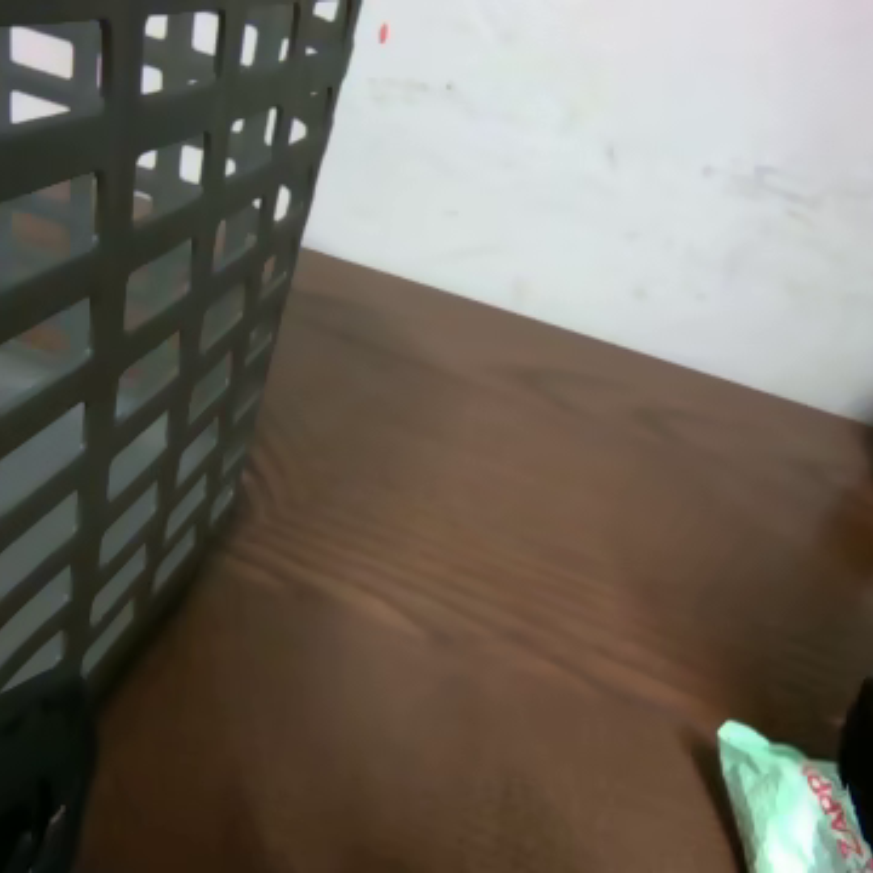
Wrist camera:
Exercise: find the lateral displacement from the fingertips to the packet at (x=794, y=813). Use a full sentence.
Seen from the wrist camera, the packet at (x=794, y=813) is offset from the fingertips by 0.111 meters right.
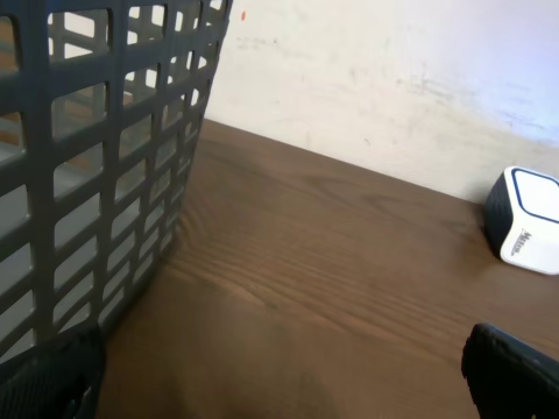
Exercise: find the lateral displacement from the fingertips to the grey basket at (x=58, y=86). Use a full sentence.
Seen from the wrist camera, the grey basket at (x=58, y=86) is offset from the fingertips by 0.064 meters left.
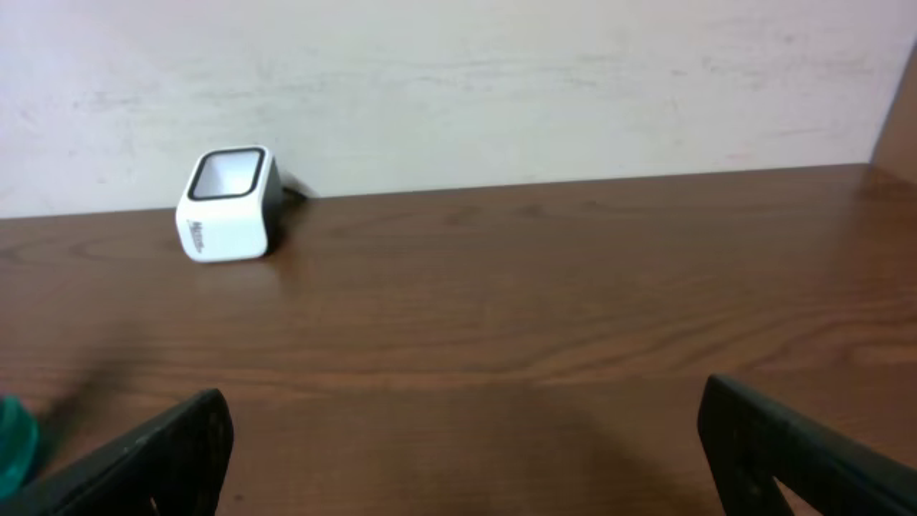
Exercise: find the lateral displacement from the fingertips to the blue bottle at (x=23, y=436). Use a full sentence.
Seen from the wrist camera, the blue bottle at (x=23, y=436) is offset from the fingertips by 0.267 meters left.
